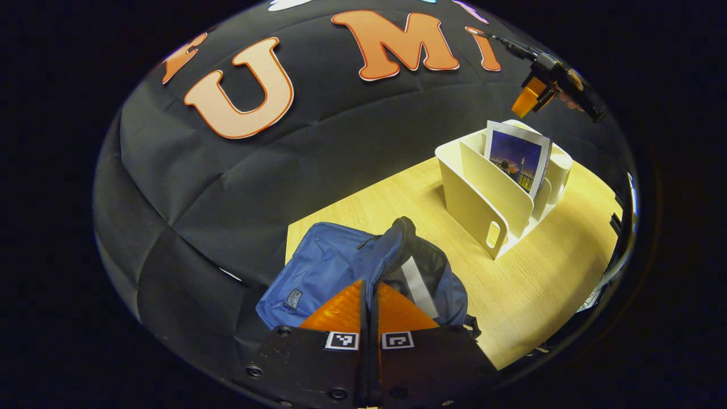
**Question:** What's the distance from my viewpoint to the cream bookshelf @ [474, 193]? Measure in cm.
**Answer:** about 30.5 centimeters

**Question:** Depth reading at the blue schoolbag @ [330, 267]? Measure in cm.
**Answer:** about 37.9 centimeters

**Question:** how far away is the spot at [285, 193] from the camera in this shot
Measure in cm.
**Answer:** about 57.2 centimeters

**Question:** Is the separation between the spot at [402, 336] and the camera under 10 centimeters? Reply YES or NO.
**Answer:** YES

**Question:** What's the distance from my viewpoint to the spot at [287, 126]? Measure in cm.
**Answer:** about 43.1 centimeters

